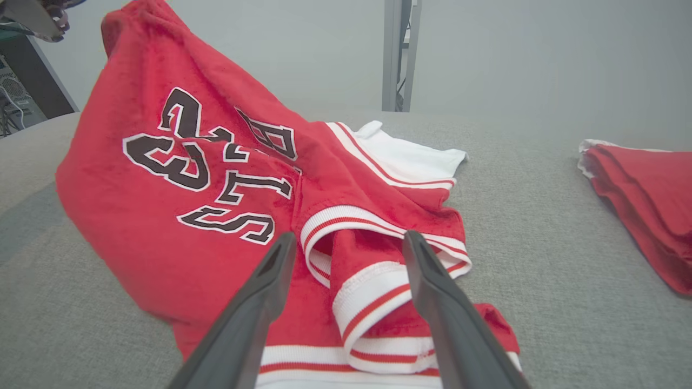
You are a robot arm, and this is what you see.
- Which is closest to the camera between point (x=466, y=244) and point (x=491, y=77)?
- point (x=466, y=244)
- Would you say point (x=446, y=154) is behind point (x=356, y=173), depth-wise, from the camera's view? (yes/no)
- yes
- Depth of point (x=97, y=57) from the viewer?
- roughly 69.6cm
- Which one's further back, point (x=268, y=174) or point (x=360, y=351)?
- point (x=268, y=174)
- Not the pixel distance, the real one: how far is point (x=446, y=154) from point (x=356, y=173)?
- roughly 10.3cm
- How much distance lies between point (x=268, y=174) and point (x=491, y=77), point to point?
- roughly 61.9cm
